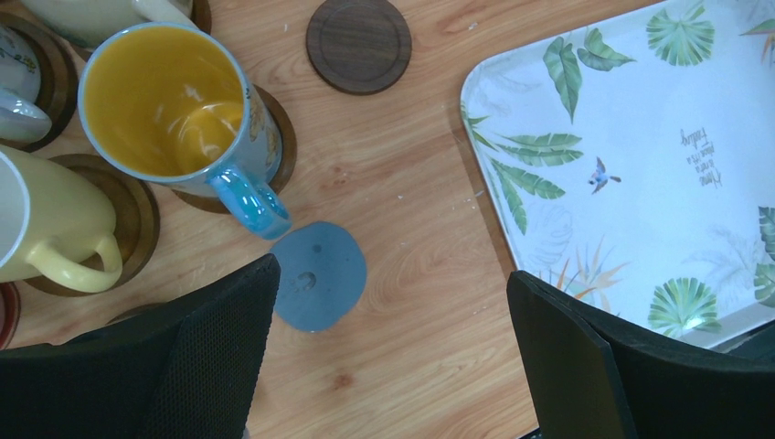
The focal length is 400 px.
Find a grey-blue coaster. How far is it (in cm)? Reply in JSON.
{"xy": [318, 253], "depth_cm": 32.8}
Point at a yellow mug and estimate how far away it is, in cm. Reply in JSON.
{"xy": [58, 214], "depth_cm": 22.3}
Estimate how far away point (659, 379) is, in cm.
6.3
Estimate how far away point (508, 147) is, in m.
0.349
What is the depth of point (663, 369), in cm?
6.3
